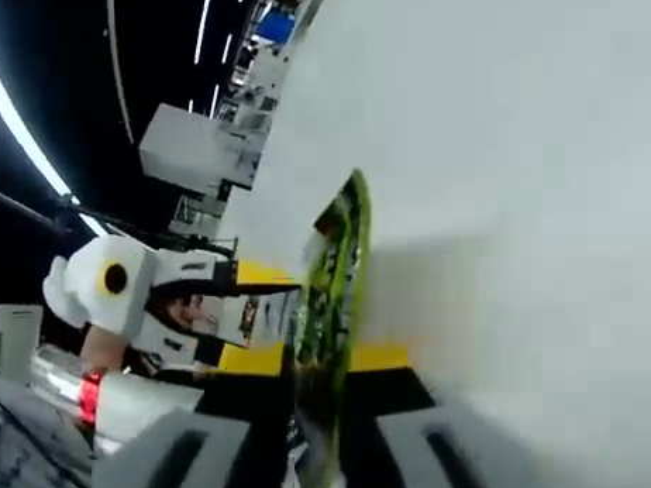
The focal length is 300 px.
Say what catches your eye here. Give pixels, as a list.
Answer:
- tube (338, 254)

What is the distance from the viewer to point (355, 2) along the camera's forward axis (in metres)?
0.321

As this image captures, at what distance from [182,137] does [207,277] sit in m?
4.599

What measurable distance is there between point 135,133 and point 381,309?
16.902 ft

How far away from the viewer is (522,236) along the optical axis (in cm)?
7.0

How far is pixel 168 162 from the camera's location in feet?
12.992

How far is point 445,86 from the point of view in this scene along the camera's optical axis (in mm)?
114

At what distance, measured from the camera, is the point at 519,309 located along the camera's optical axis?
2.58 inches

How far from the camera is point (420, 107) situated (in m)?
0.131

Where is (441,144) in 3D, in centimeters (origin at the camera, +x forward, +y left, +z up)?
(11.2, -4.9, 4.0)

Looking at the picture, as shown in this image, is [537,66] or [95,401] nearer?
[537,66]

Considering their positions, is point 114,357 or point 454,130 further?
point 114,357

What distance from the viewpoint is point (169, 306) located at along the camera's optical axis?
219 millimetres

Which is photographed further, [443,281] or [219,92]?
[219,92]

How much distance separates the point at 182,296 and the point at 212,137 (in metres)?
4.417

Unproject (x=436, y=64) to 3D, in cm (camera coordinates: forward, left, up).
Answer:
(12.3, -5.8, 9.0)

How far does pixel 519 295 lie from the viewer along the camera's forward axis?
0.067m

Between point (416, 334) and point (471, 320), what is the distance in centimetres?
2.5
